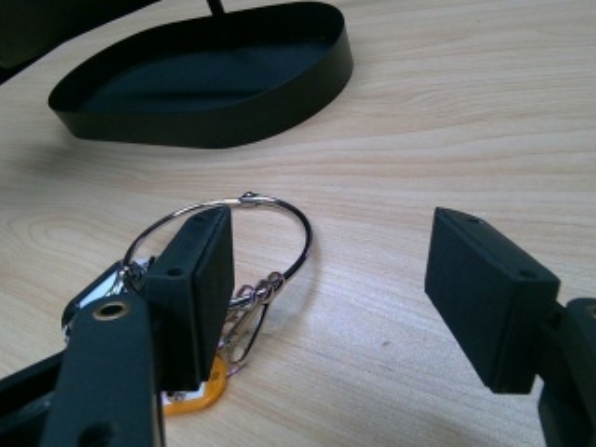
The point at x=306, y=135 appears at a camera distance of 25.6 cm.
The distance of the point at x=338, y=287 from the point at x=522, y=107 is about 14.3 cm.
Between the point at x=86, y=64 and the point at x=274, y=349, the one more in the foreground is the point at x=274, y=349.
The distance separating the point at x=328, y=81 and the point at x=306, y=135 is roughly 4.2 cm.
